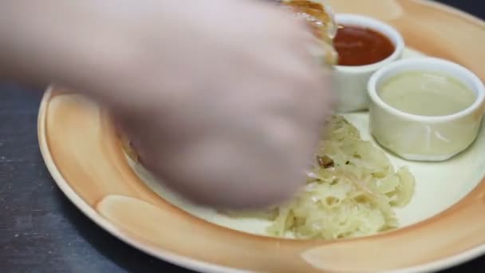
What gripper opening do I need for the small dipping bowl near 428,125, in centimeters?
about 6.2 cm
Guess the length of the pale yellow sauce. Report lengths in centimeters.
about 5.6 cm
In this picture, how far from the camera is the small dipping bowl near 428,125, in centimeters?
about 58.7 cm
